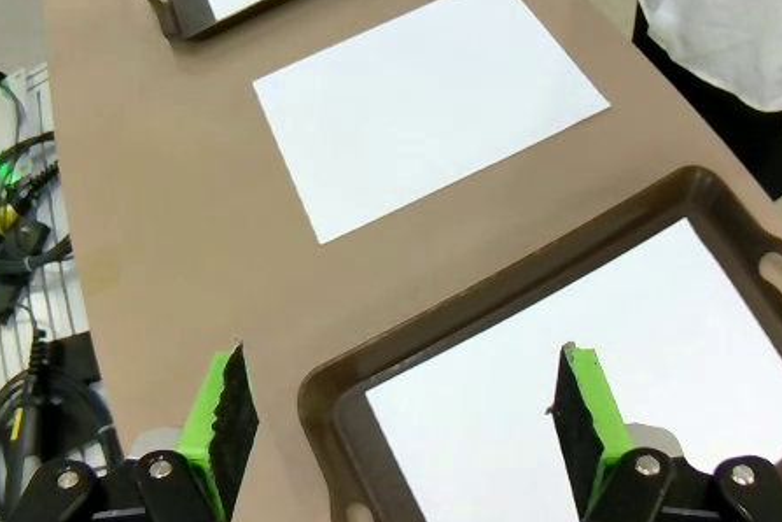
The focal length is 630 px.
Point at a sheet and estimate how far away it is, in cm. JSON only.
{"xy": [431, 102], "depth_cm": 59.9}
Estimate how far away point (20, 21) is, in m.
2.29
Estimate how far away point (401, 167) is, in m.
0.57
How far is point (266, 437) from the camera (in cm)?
46.4
